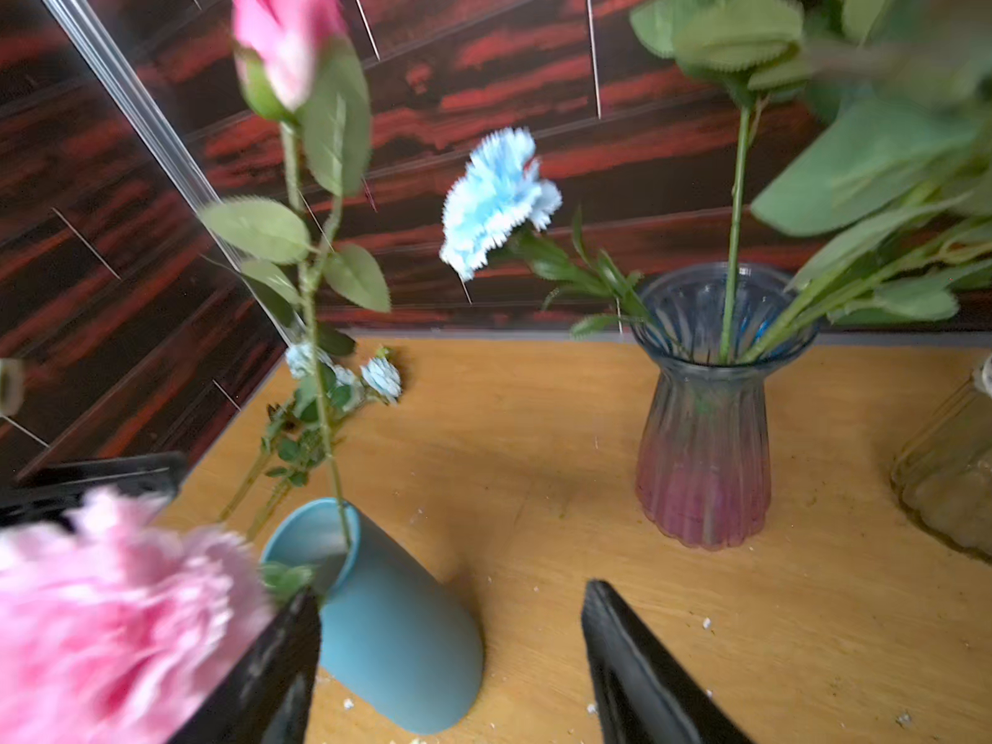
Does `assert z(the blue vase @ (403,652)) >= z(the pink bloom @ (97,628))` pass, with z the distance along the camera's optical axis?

Yes.

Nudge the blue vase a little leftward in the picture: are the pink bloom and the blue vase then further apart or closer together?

Closer together.

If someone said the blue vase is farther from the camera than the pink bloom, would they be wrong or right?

Right.

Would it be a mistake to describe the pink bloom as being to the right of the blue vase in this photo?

Yes.

